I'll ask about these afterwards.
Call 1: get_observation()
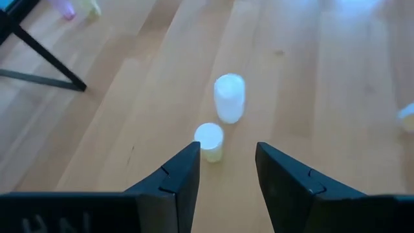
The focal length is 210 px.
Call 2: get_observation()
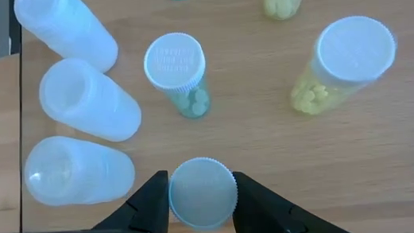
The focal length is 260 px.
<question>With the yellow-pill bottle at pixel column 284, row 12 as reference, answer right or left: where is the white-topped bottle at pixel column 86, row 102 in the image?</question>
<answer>left</answer>
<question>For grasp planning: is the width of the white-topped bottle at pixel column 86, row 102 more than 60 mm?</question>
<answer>no</answer>
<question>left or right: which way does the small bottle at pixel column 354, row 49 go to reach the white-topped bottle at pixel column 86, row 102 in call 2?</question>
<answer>left</answer>
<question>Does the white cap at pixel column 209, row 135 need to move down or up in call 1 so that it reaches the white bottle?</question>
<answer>up</answer>
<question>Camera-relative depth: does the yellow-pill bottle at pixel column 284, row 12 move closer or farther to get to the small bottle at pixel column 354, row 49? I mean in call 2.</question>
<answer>closer</answer>
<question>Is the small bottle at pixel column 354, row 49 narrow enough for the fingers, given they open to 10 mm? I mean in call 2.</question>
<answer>no</answer>
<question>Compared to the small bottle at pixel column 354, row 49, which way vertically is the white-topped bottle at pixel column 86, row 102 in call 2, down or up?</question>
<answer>down</answer>
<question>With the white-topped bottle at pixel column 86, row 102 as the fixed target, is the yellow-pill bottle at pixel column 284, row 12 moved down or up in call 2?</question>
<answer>down</answer>
